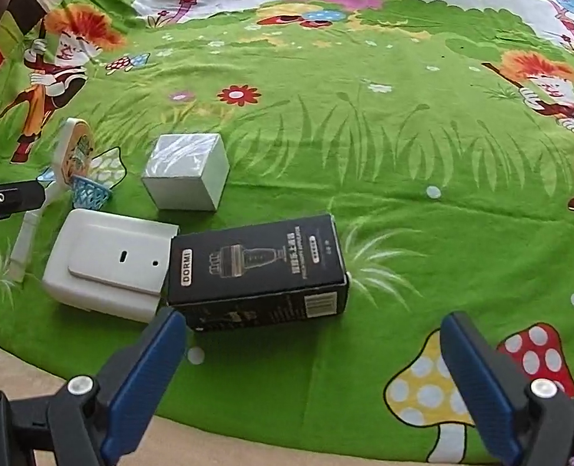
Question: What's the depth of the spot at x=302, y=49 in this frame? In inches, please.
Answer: approx. 14 in

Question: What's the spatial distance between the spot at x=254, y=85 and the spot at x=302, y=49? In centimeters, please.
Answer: approx. 8 cm

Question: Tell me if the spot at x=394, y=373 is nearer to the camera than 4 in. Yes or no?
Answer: no

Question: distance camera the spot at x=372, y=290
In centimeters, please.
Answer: approx. 19 cm

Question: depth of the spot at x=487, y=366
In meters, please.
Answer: approx. 0.08 m

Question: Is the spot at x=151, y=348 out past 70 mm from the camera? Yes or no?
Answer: yes

